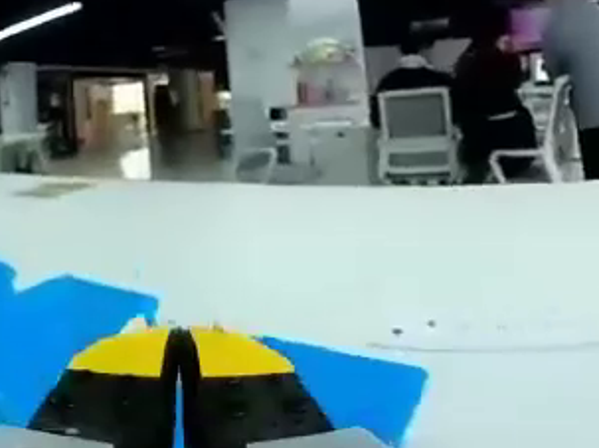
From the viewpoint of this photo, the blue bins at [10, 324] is 0.3 m away.
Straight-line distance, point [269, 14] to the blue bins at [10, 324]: 4.3 m.
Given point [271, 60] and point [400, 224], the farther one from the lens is point [271, 60].
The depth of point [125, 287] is 0.5 m.
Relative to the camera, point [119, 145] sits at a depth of 4.1 m.
